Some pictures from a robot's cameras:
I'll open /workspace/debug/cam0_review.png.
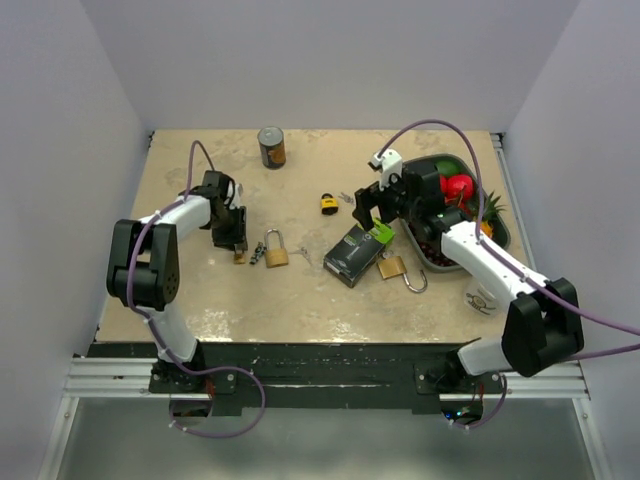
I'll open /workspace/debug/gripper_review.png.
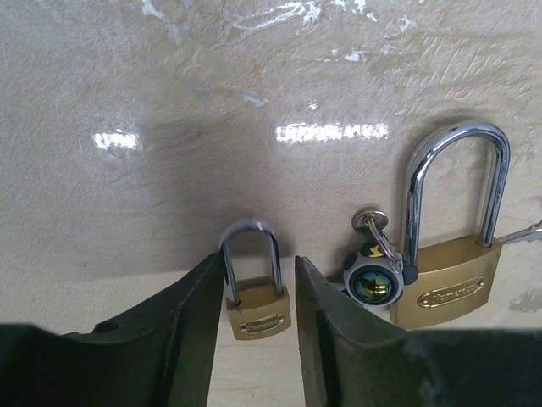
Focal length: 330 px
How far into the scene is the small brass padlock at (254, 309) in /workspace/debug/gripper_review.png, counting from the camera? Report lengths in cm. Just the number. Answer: 15.1
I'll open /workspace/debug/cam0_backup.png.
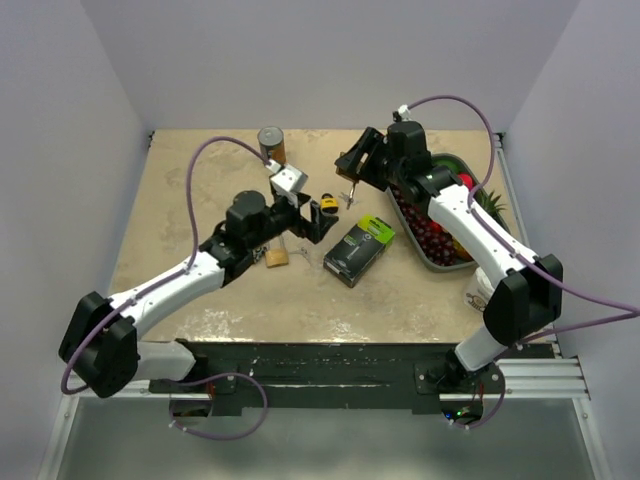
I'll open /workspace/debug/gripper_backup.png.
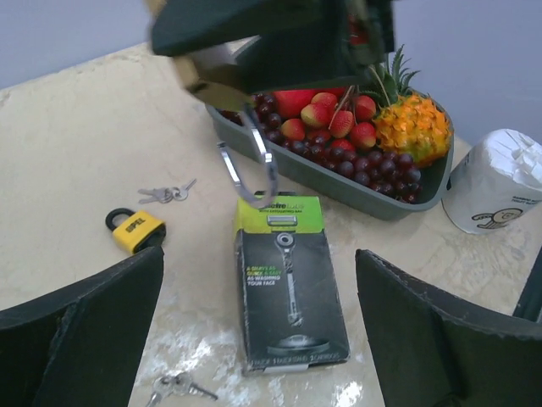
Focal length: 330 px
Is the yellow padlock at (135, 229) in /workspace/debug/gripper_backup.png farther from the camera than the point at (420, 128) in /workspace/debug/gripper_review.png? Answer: Yep
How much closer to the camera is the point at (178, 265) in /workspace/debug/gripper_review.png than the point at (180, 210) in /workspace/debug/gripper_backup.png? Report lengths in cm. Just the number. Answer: 26.1
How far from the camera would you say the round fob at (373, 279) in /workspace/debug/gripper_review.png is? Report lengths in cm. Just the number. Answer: 14.9
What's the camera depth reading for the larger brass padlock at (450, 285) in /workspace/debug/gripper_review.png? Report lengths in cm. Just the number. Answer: 16.7
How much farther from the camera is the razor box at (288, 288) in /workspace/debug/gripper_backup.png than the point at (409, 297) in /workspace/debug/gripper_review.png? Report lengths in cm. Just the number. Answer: 16.0
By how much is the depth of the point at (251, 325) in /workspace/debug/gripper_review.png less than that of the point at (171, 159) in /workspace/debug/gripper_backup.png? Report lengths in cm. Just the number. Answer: 29.2
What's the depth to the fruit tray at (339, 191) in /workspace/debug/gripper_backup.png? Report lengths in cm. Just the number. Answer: 43.5
